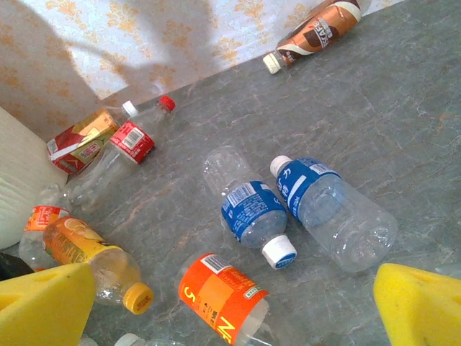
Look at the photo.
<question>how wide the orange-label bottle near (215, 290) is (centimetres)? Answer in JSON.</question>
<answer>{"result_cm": 7.3}</answer>
